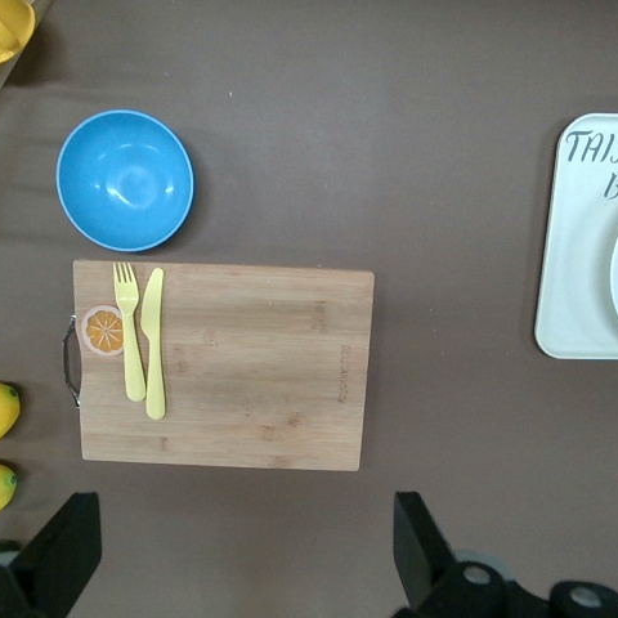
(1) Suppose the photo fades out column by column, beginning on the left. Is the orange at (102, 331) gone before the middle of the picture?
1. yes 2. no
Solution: 1. yes
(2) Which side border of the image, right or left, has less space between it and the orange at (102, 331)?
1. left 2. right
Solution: 1. left
